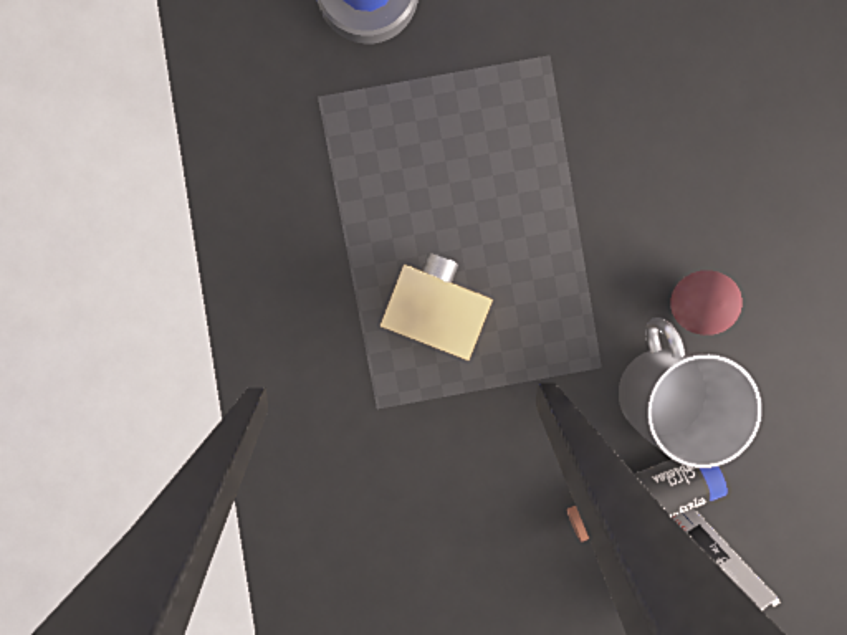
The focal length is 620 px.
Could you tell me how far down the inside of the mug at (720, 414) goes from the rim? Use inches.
3.2
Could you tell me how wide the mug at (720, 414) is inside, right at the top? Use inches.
3.4
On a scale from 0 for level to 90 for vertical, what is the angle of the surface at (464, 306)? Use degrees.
0
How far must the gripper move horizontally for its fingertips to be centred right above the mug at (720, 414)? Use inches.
9.7
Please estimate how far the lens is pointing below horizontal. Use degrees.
86
